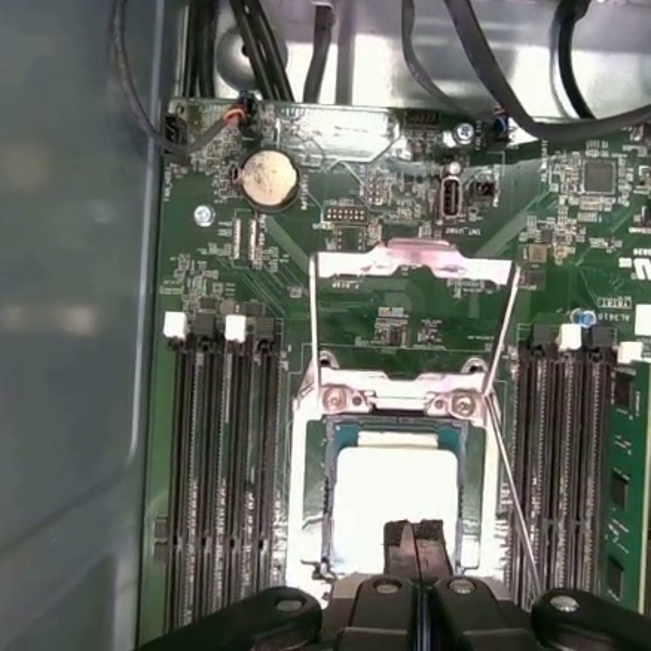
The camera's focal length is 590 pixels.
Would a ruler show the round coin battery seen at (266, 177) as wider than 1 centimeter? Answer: Yes
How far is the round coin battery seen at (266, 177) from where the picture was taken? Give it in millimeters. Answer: 211 millimeters
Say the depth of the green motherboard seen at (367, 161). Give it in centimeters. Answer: 21.8 centimeters
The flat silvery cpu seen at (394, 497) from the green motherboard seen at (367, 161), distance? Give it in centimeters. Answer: 12.1 centimeters
